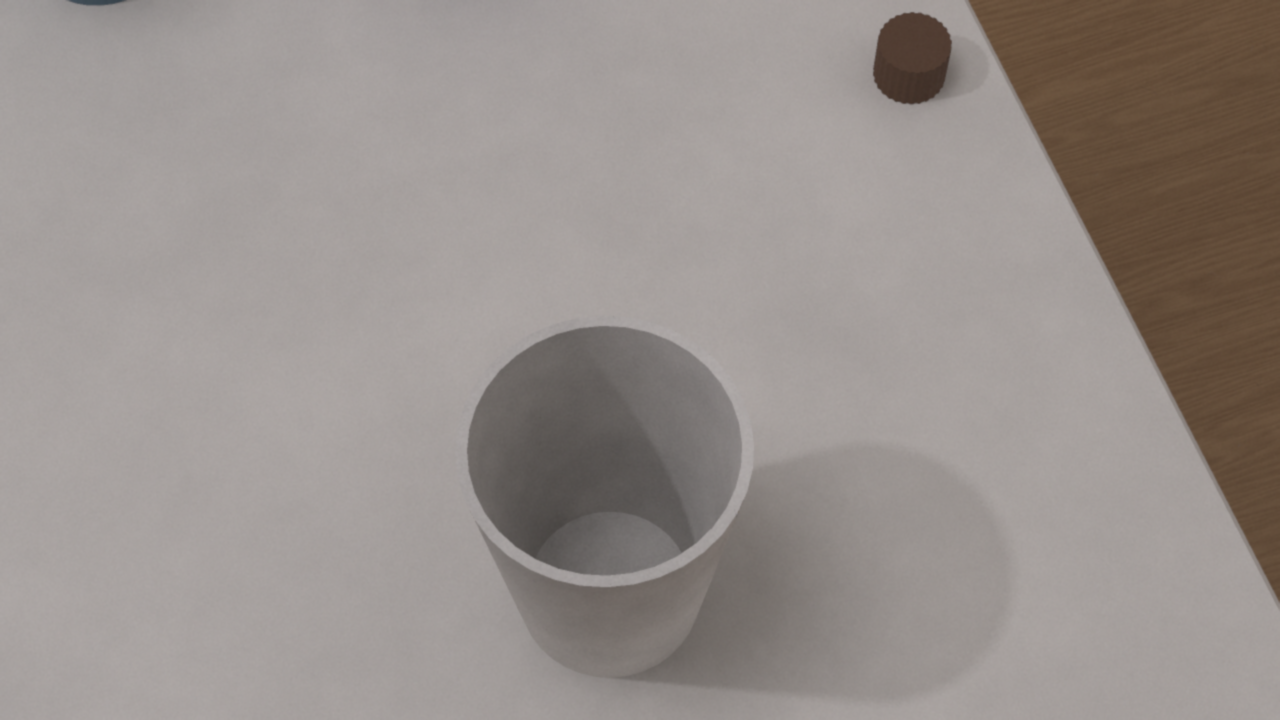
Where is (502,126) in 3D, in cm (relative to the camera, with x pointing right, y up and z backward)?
(-4.4, 7.5, -73.5)

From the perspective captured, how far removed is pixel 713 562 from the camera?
0.59 metres

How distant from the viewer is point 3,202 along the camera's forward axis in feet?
2.37

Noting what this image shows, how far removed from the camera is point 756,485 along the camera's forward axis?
2.223ft

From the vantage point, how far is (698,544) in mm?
562

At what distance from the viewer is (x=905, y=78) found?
2.385ft

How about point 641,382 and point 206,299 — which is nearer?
point 641,382

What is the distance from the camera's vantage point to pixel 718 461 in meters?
0.60

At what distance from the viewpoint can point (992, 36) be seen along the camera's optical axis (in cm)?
156.9

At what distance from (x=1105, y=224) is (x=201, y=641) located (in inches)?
37.96

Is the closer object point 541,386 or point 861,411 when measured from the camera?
point 541,386

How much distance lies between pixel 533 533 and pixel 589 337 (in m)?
0.08

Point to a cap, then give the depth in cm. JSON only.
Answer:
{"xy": [912, 58], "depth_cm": 72.5}

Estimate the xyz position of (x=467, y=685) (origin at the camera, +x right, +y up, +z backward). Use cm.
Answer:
(-4.9, -9.3, -64.9)

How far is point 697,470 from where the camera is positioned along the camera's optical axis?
0.62 metres

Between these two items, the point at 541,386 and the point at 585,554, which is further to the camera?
the point at 585,554

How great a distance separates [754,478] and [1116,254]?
86.4cm
